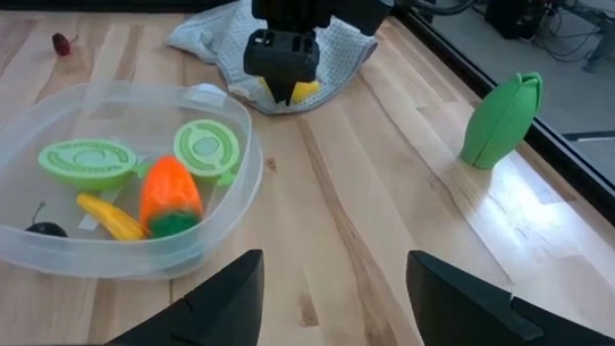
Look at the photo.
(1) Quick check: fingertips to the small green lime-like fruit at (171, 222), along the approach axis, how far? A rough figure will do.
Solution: 11 cm
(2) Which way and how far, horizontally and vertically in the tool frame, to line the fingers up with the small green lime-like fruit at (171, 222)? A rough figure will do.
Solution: 9 cm left, 3 cm down
